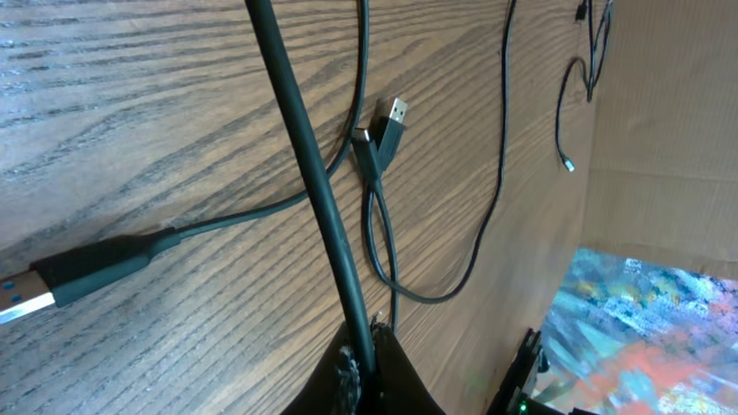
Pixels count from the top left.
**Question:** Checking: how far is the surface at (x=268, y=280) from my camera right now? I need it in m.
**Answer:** 0.174 m

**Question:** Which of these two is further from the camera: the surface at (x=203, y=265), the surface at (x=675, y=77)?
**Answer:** The surface at (x=675, y=77)

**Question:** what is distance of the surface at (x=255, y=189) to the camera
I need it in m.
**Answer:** 0.161 m

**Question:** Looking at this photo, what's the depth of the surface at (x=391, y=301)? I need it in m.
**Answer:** 0.264 m

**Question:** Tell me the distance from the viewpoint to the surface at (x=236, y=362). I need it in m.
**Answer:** 0.168 m

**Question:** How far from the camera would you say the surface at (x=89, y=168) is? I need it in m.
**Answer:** 0.113 m

